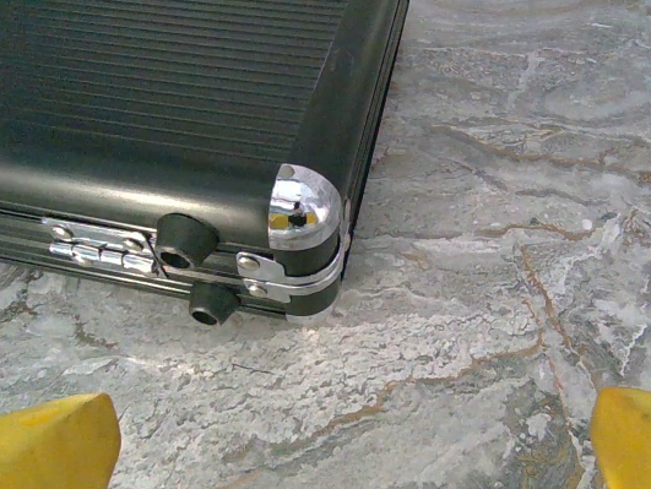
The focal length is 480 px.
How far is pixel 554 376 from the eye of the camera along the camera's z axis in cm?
15.2

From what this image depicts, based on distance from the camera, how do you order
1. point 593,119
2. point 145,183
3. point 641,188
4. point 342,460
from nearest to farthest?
point 145,183 → point 342,460 → point 641,188 → point 593,119

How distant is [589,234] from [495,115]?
0.075 metres

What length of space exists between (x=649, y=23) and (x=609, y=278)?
0.649ft

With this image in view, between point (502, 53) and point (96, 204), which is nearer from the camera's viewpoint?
point (96, 204)

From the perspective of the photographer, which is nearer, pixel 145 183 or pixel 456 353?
pixel 145 183

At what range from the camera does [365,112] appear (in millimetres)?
142

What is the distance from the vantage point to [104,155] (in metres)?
0.120

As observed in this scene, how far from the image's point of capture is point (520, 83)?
24.0cm

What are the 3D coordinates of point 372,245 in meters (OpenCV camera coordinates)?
(0.018, 0.000, 0.183)

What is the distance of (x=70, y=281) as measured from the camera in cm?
17.8

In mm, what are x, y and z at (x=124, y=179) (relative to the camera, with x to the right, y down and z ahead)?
(-49, -16, 119)

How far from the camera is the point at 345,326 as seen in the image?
16.4 cm

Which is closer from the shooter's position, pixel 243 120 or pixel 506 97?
pixel 243 120

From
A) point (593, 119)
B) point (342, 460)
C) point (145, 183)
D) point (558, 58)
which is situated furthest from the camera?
point (558, 58)

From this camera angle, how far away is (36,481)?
0.075 m

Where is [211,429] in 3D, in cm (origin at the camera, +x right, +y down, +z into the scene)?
(-3.4, 5.6, 14.6)

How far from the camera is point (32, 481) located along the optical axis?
74 mm

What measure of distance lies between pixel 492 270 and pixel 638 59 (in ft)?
0.573

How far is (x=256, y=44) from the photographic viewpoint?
0.480 feet

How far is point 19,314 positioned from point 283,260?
0.108 meters

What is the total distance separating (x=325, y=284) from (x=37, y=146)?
0.082 m

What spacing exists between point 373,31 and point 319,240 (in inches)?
3.18
